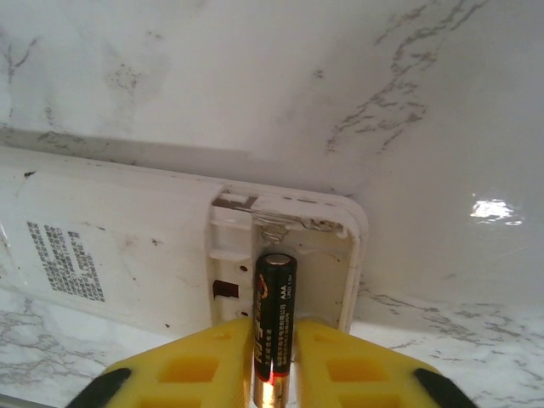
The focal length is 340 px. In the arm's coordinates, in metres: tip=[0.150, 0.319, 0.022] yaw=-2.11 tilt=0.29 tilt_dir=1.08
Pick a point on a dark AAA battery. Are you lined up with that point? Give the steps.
Dark AAA battery: pixel (274, 297)
Spot straight below the gripper: (274, 335)
Error right in the picture ≈ 0.002 m
Error up in the picture ≈ 0.019 m
Picture right, in the arm's axes = (cos(yaw), sin(yaw)) = (cos(-2.11), sin(-2.11)) = (-0.513, -0.858)
Picture up, in the arm's axes = (-sin(yaw), cos(yaw)) = (0.858, -0.513)
Move = error right * picture right + error up * picture up = 0.002 * (-0.513, -0.858) + 0.019 * (0.858, -0.513) = (0.015, -0.011) m
Goal = tip + move = (0.150, 0.319) + (0.015, -0.011) = (0.165, 0.308) m
Length of the move = sqrt(0.015^2 + (-0.011)^2) = 0.019 m
Lined up (within 0.02 m)? 0.019 < 0.02, so yes
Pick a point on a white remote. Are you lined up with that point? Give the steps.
White remote: pixel (128, 246)
Spot straight below the gripper: (274, 335)
Error right in the picture ≈ -0.037 m
Error up in the picture ≈ 0.025 m
Picture right, in the arm's axes = (cos(yaw), sin(yaw)) = (cos(-2.11), sin(-2.11)) = (-0.513, -0.858)
Picture up, in the arm's axes = (-sin(yaw), cos(yaw)) = (0.858, -0.513)
Move = error right * picture right + error up * picture up = -0.037 * (-0.513, -0.858) + 0.025 * (0.858, -0.513) = (0.040, 0.019) m
Goal = tip + move = (0.150, 0.319) + (0.040, 0.019) = (0.190, 0.338) m
Length of the move = sqrt(0.040^2 + 0.019^2) = 0.044 m
Lined up (within 0.02 m)? 0.044 >= 0.02, so no
